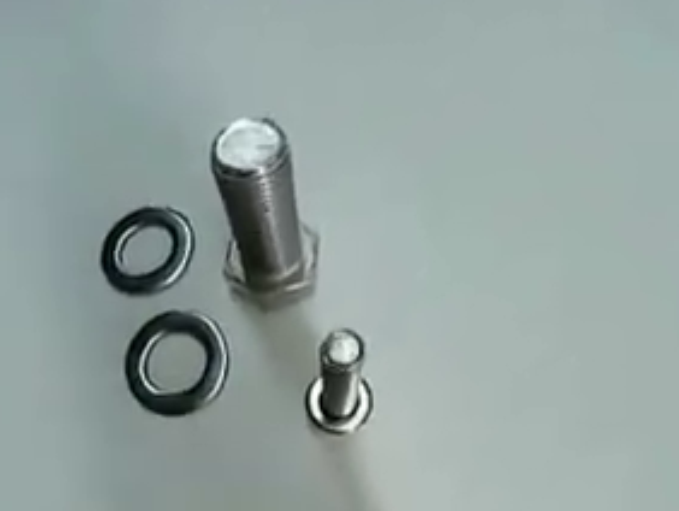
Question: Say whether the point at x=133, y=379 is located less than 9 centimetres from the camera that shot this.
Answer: No.

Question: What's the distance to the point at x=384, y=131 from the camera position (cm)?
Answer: The camera is 20.9 centimetres from the point at x=384, y=131.

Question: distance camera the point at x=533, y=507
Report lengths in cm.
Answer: That's 14.1 centimetres.

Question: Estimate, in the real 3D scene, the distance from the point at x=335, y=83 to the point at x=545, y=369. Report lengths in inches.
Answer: Roughly 5.9 inches.

